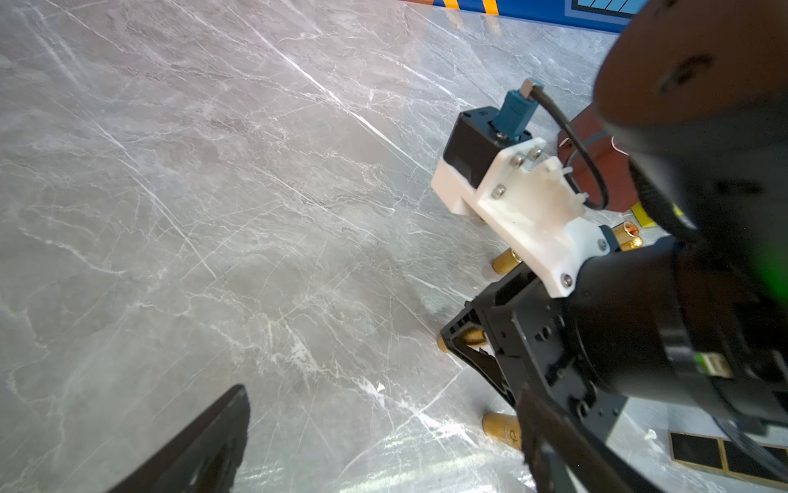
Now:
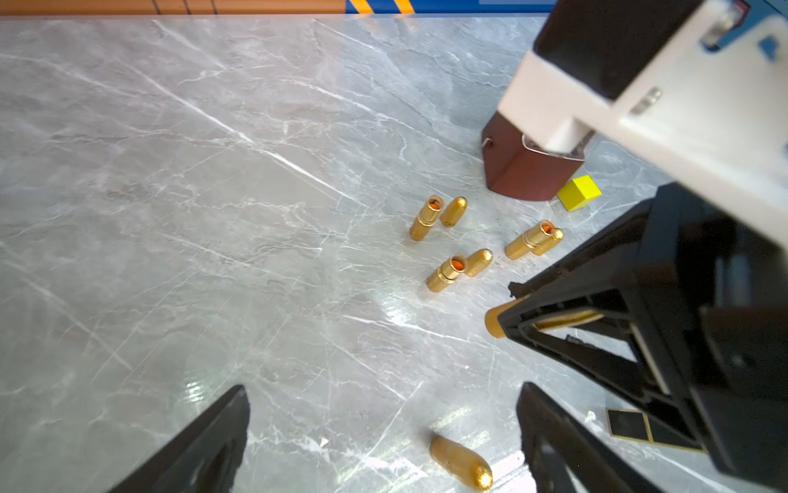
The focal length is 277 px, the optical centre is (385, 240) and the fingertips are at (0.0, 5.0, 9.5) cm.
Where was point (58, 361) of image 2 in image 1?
[155, 255]
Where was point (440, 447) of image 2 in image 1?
[496, 422]
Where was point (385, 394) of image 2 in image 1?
[443, 358]
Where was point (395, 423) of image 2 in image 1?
[450, 388]
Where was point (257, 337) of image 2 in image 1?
[328, 276]
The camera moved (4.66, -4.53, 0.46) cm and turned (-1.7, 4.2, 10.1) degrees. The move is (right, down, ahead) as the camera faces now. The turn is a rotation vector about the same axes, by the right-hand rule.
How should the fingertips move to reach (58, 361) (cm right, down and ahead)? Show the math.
Same point in image 1: (155, 255)
Lens distortion: small, but non-square pixels can throw off triangulation
Depth by eye ≈ 20.5 cm
Right of the camera ≈ -24.3 cm
Down from the camera ≈ 8.4 cm
From the fingertips = (right, down, depth) - fingertips = (-24.3, 8.4, 20.5) - (0.0, 5.0, 9.5) = (-24.3, 3.4, 11.0) cm
Would closing now pinch that exact spot? no
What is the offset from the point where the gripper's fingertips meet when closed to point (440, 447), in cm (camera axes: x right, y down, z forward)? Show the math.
Same point in image 1: (496, 422)
Lens distortion: small
Without the rotation = (496, 422) rotated by (1.7, -4.2, -10.1) degrees = (499, 386)
Parallax in y = 386 - 447 = -61 px
Pixels from centre = 386 - 240 = 146 px
Depth = (focal length × move down - pixels from centre × move ahead) / parallax = (277 × (-4.53) - 146 × 0.46) / (-61) = (-1254.81 - 67.16) / (-61) = -1321.97 / (-61) = 21.7 cm
Right of the camera ≈ 4.3 cm
Down from the camera ≈ 15.2 cm
From the fingertips = (right, down, depth) - fingertips = (4.3, 15.2, 21.7) - (0.0, 5.0, 9.5) = (4.3, 10.2, 12.2) cm
Would closing now pinch that exact spot? no
